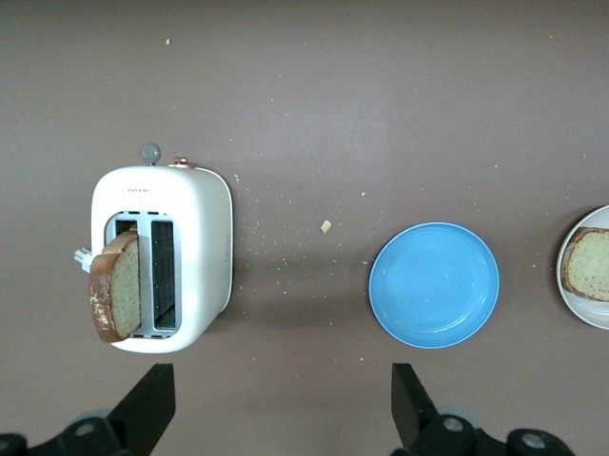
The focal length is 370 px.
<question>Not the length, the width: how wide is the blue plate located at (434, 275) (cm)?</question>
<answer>Roughly 19.6 centimetres.</answer>
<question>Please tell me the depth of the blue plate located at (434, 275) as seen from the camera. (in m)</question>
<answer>Roughly 0.573 metres.</answer>
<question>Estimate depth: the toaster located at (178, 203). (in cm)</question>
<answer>Roughly 40.9 centimetres.</answer>
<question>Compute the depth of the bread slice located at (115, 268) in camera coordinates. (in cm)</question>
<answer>Roughly 36.6 centimetres.</answer>
